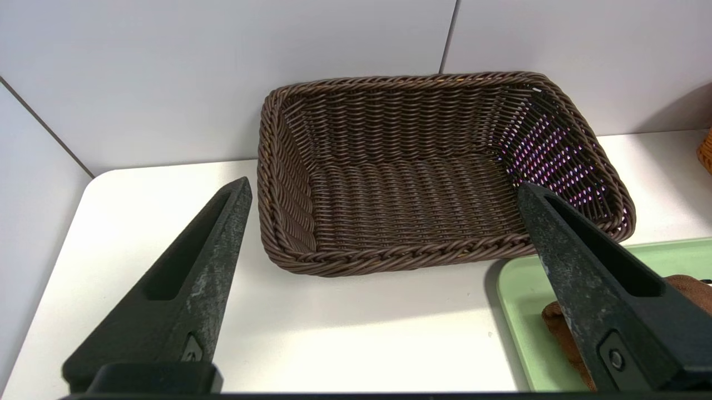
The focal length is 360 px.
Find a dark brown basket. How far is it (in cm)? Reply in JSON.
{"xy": [399, 156], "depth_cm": 41.7}
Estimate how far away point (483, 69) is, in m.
0.36
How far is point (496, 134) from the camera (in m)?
0.41
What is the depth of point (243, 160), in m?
0.43
